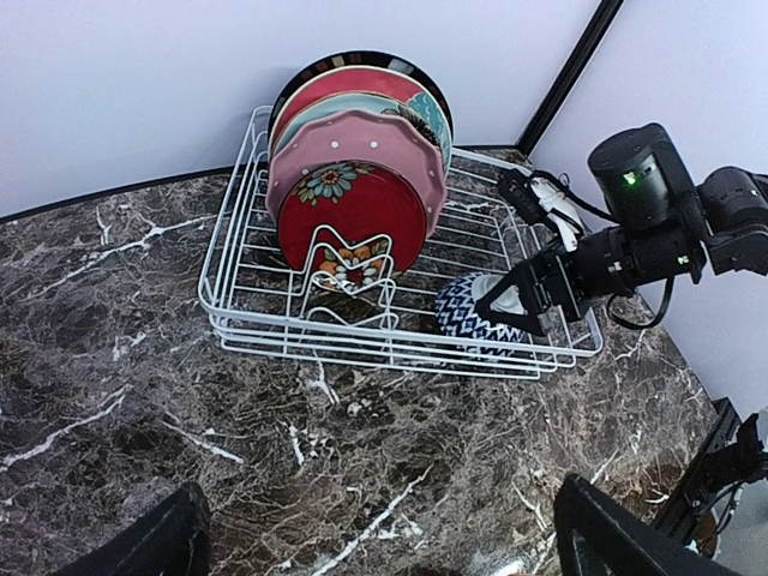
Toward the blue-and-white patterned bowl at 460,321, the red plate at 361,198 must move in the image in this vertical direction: down.
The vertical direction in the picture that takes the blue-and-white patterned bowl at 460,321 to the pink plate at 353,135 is up.
